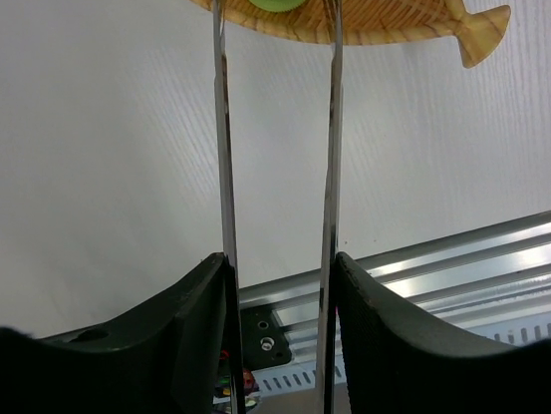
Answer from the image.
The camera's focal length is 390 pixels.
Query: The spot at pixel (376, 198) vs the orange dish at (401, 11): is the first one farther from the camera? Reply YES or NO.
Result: YES.
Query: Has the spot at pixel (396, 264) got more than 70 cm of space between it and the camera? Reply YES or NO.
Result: NO.
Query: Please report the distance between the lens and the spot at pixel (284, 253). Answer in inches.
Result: About 13.2 in.
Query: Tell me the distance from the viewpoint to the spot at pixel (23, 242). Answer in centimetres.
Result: About 35.9 cm.
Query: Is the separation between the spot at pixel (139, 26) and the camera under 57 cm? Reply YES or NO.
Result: YES.
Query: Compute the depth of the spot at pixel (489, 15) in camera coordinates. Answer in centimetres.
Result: About 19.2 cm.
